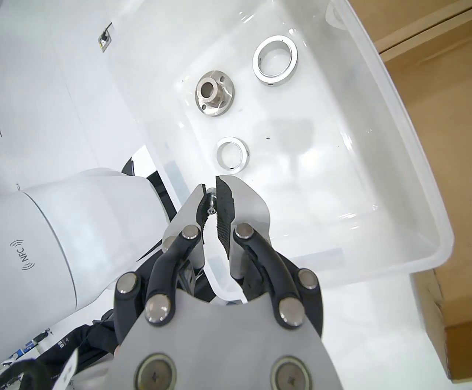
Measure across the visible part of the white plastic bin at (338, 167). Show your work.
Actual size ≈ 19.8 cm
Edge pixels: (165, 184), (389, 78)
Size in the image = √((389 − 165)² + (184 − 78)²) = 248 px
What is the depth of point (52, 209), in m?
0.247
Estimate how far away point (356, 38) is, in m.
0.098
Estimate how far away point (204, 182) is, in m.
0.281
